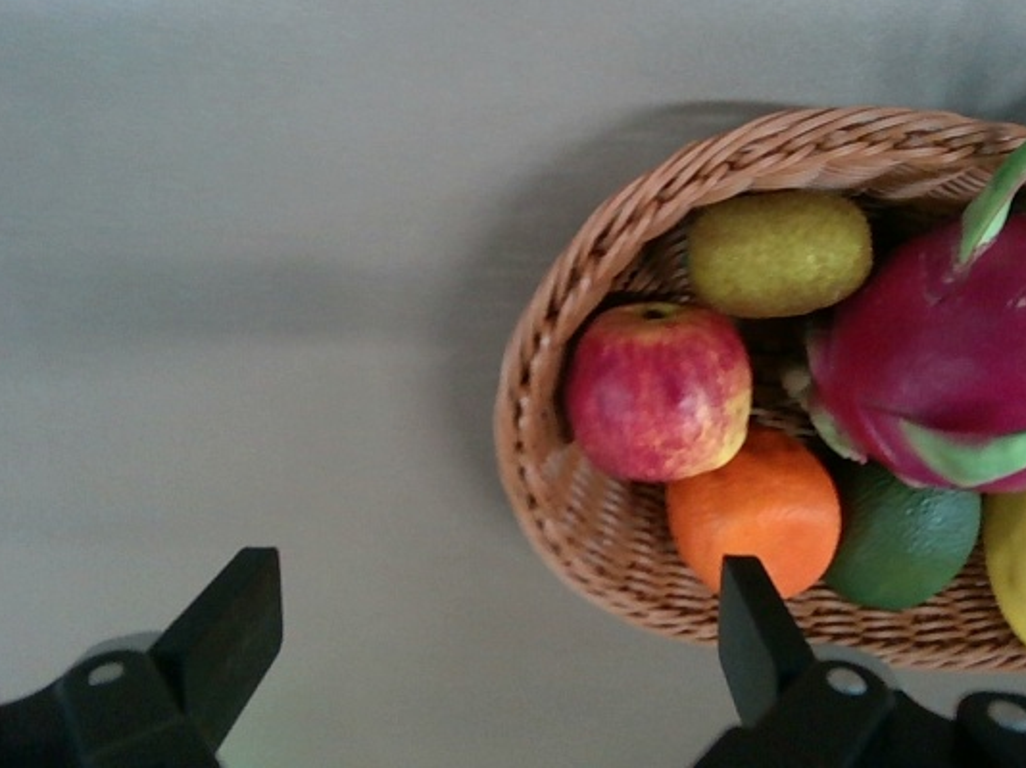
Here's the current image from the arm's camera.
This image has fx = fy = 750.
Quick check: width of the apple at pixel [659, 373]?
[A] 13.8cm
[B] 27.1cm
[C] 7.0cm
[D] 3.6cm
C
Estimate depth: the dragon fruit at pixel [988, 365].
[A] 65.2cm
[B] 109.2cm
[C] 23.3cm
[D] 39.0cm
C
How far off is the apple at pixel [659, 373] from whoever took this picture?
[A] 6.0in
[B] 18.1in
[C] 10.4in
C
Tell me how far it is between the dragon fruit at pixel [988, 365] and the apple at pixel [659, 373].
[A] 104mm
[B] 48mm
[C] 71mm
A
